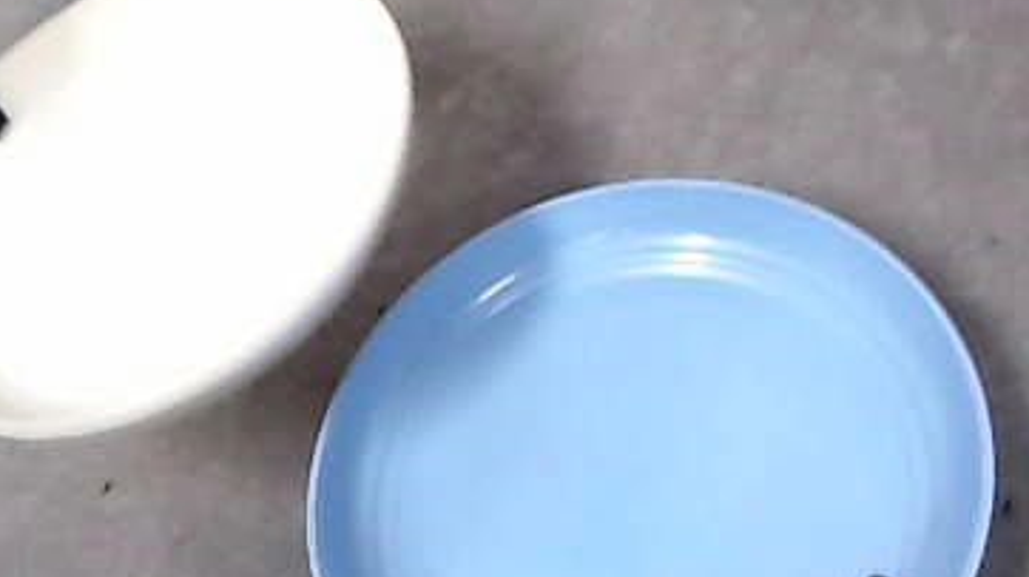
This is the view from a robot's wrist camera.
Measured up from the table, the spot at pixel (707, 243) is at 1.5 centimetres.
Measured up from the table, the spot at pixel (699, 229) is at 1.8 centimetres.
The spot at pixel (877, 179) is 0.0 centimetres above the table.
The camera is 36.3 centimetres above the table.
